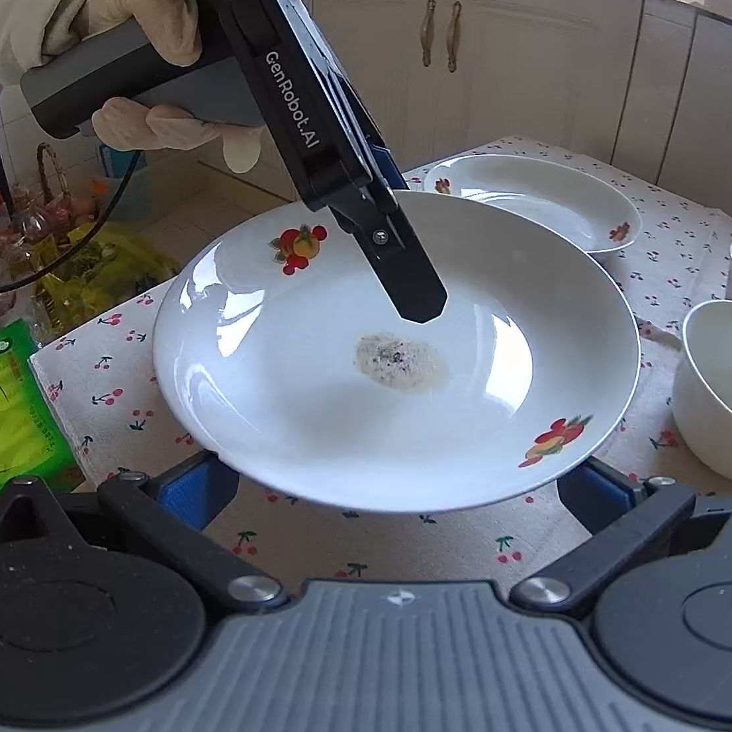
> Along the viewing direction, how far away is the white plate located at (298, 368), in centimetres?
Roughly 17.2 cm from the viewpoint.
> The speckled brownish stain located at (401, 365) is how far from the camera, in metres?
Depth: 0.175 m.
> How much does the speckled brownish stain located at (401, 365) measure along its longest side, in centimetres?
Maybe 3.4 cm.
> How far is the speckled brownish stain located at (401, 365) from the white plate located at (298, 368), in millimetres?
Estimated: 36 mm.
